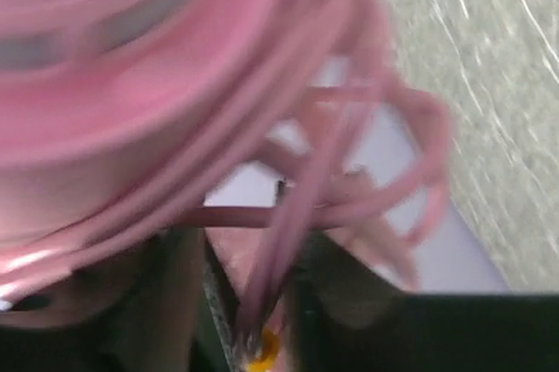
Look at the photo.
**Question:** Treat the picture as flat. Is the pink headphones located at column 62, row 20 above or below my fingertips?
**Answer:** above

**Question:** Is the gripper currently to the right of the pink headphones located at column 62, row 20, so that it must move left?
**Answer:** yes

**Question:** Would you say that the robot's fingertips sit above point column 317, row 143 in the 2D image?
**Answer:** no

